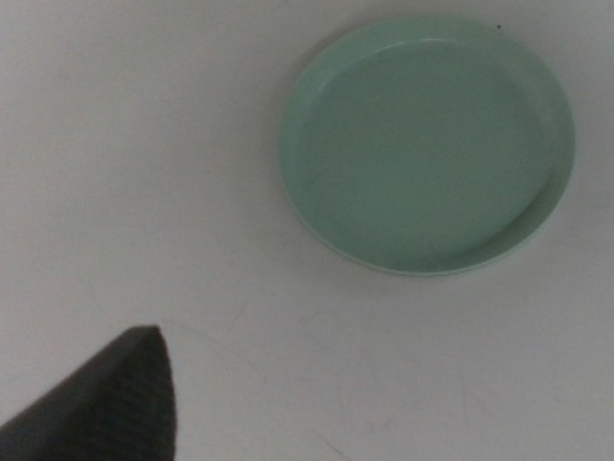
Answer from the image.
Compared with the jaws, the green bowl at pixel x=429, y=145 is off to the right.
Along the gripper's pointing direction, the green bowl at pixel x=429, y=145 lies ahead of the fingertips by 15.0 in.
